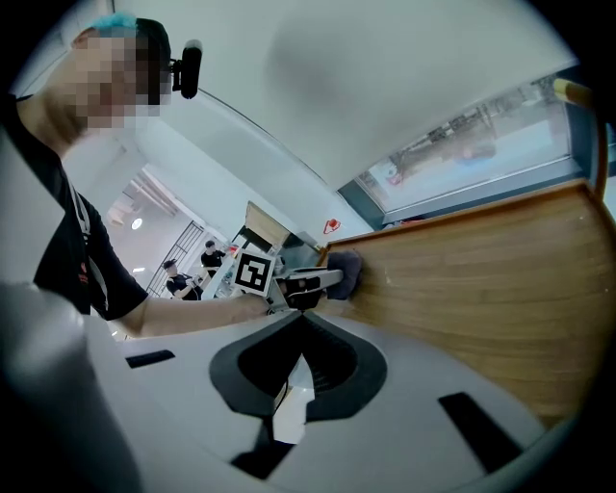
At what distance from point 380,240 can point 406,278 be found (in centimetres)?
13.1

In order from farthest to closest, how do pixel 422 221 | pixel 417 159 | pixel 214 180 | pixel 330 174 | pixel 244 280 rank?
1. pixel 417 159
2. pixel 214 180
3. pixel 330 174
4. pixel 422 221
5. pixel 244 280

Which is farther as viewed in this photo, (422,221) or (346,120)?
(346,120)

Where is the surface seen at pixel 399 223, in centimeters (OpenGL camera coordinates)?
(43.7, 8.4, -59.9)

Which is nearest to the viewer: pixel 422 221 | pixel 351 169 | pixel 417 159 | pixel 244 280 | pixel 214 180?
pixel 244 280

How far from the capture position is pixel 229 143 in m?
0.448

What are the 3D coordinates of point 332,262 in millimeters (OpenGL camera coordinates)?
(52, -39, -274)

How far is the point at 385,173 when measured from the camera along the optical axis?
77.6 cm

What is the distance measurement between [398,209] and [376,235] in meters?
0.453

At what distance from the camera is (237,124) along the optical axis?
0.464 m

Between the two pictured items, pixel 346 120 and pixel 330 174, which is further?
pixel 330 174

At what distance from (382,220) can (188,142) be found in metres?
0.940

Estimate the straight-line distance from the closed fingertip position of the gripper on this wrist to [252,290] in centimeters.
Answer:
13.7

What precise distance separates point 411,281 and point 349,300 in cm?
13.6

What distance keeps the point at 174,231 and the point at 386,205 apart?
25.581 feet

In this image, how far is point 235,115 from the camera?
45.1cm

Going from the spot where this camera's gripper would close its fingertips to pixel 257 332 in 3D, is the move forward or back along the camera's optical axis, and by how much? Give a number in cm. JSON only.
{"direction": "back", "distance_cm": 3.5}

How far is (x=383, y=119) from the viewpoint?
266 mm

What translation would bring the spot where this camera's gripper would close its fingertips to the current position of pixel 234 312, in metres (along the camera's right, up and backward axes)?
(-0.115, -0.068, -0.113)

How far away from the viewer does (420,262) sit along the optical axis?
0.215 metres

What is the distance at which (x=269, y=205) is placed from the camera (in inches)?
20.20

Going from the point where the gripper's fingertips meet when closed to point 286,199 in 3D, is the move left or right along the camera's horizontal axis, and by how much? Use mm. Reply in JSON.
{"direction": "left", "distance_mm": 64}

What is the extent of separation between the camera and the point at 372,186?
70.7 cm

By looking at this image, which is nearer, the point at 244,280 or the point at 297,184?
the point at 244,280

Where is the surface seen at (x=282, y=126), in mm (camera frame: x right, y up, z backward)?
(-81, 408, -430)

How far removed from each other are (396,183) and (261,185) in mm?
797

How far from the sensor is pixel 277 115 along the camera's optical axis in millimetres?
395
